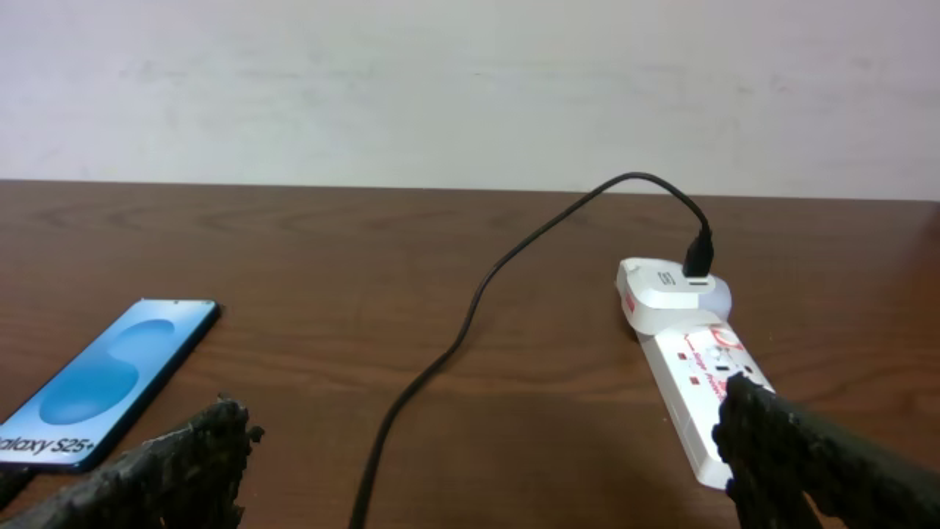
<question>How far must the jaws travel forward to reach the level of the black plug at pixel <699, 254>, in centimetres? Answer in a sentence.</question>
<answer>Ignoring sideways offset, the black plug at pixel <699, 254> is ahead of the fingertips along the gripper's axis by 23.1 centimetres.</answer>
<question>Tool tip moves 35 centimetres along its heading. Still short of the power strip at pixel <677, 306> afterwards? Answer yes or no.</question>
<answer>no</answer>
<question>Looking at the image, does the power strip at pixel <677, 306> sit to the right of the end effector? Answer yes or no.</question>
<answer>yes</answer>
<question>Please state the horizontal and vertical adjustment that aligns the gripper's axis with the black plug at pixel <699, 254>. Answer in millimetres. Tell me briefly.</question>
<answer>It's 161 millimetres to the right and 60 millimetres down.</answer>
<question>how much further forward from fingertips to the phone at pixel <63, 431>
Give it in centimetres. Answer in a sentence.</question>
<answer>Counting only the direction the gripper points, the phone at pixel <63, 431> is ahead of the jaw tips by 14.1 centimetres.</answer>
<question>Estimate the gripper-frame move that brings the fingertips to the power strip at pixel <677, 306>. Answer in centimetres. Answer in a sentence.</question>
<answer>It's 14.3 centimetres to the right, 9.0 centimetres down and 21.1 centimetres forward in the gripper's frame.</answer>
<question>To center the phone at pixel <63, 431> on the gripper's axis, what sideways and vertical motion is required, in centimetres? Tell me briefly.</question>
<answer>Move 24.0 centimetres to the left and 13.7 centimetres down.</answer>
